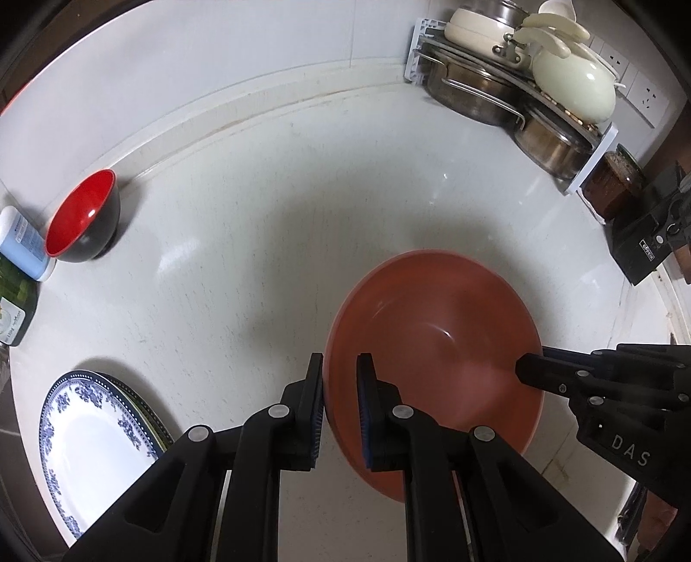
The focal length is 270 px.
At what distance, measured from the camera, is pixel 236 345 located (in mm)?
180

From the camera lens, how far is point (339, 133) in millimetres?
294

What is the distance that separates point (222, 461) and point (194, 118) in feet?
1.242

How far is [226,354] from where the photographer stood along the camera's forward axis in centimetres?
17.7

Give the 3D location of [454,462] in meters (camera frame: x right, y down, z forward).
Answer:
(0.033, 0.051, 0.062)

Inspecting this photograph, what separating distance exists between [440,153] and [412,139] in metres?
0.041

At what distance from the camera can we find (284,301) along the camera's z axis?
7.73 inches

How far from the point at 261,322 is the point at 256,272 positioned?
0.043m

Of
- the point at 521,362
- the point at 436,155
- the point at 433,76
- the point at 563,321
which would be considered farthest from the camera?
the point at 433,76

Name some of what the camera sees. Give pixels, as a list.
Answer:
- red bowl [82,218]

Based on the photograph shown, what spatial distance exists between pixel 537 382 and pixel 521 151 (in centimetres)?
41.9

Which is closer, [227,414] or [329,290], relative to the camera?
[227,414]

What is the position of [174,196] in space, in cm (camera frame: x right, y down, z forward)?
(-18.9, -10.8, 24.1)

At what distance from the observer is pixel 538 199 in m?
0.278

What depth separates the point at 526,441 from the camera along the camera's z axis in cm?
9.5

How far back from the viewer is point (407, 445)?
0.065m

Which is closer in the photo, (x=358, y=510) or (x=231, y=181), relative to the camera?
(x=358, y=510)

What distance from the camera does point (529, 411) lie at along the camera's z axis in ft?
0.347
